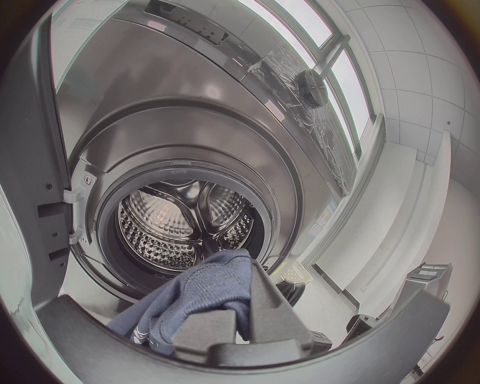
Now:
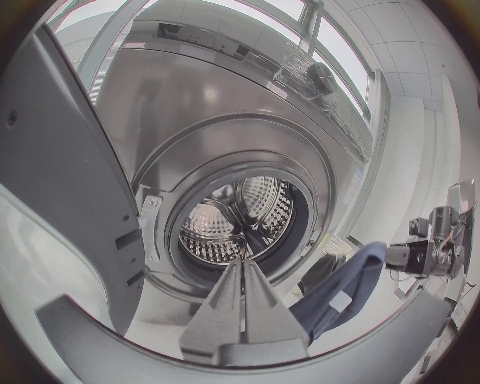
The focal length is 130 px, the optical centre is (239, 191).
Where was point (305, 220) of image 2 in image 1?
[260, 243]
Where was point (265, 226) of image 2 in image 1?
[225, 238]
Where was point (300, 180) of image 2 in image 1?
[259, 197]
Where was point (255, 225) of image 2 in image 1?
[216, 235]
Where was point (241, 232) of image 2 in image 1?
[199, 239]
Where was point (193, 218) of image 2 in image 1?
[150, 208]
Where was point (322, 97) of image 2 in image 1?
[305, 108]
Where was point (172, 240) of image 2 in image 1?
[101, 225]
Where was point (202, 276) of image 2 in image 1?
[134, 275]
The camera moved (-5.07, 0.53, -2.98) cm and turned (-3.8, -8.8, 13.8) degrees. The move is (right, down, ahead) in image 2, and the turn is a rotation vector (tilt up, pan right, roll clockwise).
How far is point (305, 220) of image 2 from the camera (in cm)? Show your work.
In image 1: (260, 243)
Lens distortion: too large to triangulate
Estimated depth: about 28.2 cm
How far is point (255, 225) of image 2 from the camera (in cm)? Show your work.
In image 1: (216, 235)
Lens distortion: small
Corrected for the turn = (216, 235) rotated by (3.8, 8.8, -13.8) degrees = (246, 227)
Shift in x = 246 - 255 = -9 px, too small to triangulate
Estimated depth: about 61.9 cm
